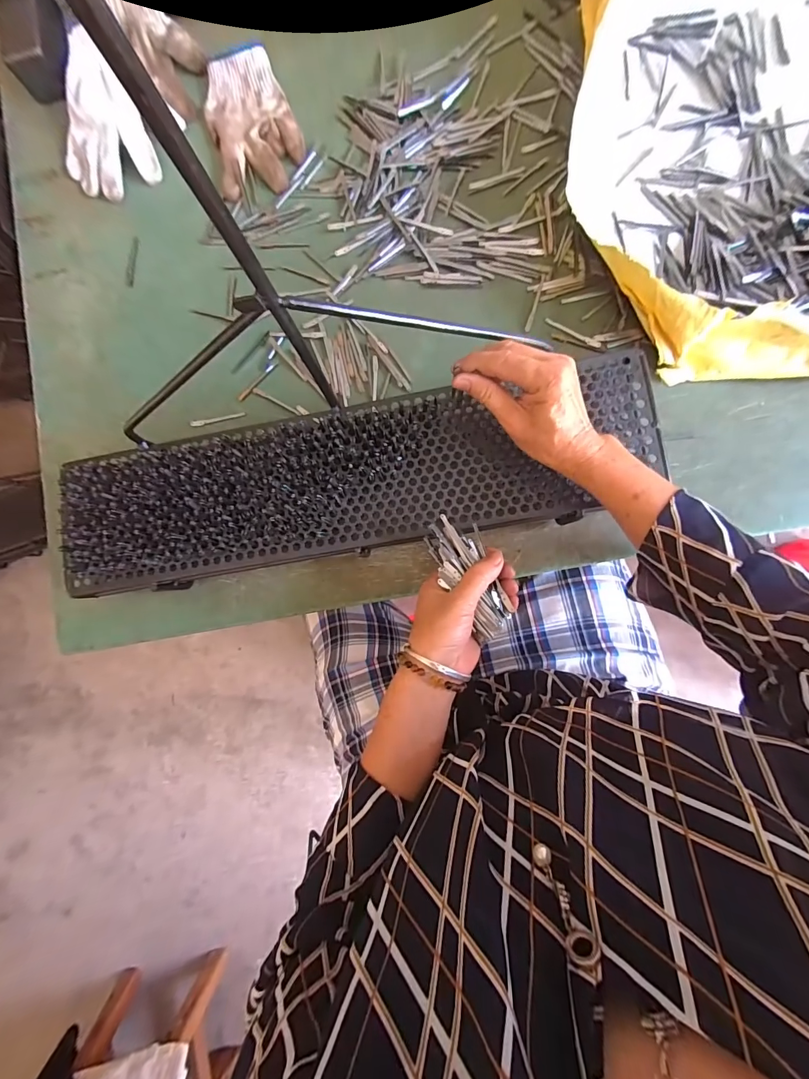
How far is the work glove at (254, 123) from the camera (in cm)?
49.1
